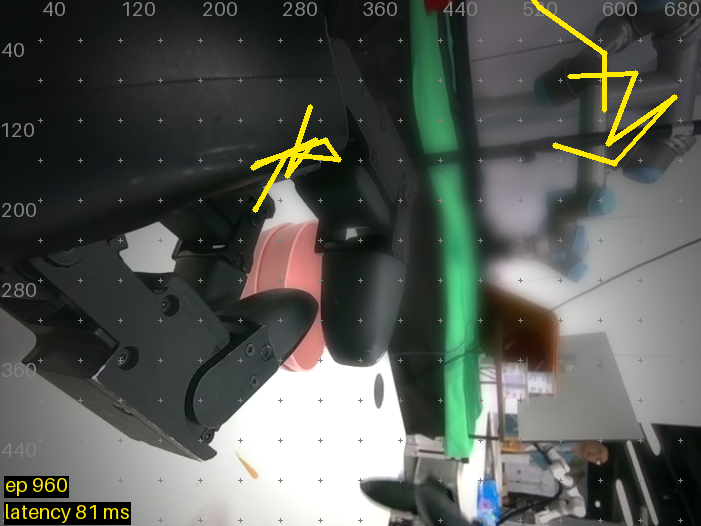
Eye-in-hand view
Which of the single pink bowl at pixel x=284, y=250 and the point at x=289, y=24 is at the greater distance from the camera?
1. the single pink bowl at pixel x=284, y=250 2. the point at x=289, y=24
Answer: 1
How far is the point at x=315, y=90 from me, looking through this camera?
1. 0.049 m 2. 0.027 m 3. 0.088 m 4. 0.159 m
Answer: 3
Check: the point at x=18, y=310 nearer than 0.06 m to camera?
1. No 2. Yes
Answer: 1
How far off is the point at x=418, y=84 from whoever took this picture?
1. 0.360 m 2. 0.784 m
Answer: 2
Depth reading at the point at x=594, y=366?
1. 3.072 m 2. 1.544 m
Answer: 2
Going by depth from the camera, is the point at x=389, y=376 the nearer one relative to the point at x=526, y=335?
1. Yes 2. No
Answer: 1
